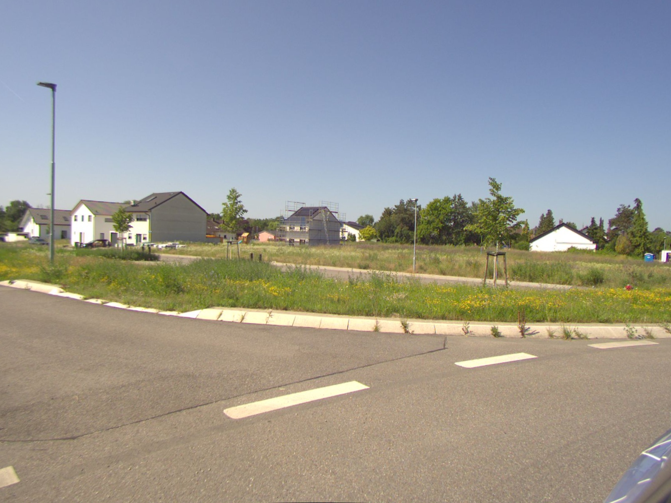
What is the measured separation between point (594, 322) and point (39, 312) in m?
10.6

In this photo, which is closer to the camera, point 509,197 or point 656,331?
point 656,331

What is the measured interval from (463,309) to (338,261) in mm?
25700

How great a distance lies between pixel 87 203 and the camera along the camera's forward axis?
7220 cm

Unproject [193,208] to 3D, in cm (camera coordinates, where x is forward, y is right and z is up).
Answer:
(6740, -2320, 674)

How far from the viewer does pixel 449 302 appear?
26.9 ft

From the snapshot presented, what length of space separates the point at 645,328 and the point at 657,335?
196 millimetres

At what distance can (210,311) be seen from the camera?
321 inches

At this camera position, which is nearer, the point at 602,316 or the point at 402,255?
the point at 602,316

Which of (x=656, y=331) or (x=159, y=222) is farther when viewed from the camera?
(x=159, y=222)

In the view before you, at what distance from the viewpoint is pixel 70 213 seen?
75.8m

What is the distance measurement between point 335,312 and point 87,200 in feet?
261

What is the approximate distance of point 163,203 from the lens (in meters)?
62.9

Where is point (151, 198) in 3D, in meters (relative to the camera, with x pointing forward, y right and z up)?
(65.92, -29.61, 8.21)

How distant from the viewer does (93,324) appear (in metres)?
7.04

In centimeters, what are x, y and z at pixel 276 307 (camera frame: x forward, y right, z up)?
(845, -120, -108)

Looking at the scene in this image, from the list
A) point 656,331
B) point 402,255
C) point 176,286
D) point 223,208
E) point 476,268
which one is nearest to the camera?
point 656,331

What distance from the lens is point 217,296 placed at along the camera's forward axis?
937cm

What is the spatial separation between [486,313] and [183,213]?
6429 centimetres

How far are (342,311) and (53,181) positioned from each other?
41.5ft

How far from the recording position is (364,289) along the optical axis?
31.1 ft

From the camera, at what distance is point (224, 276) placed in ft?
36.4

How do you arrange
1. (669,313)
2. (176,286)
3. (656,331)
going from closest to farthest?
(656,331)
(669,313)
(176,286)
